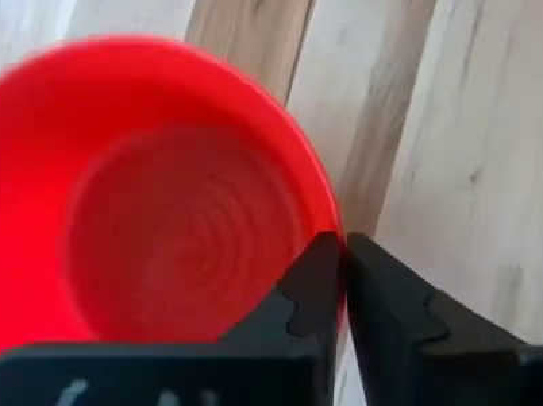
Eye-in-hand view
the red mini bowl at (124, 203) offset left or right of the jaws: 7.2 cm to the left
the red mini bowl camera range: 14.7 cm
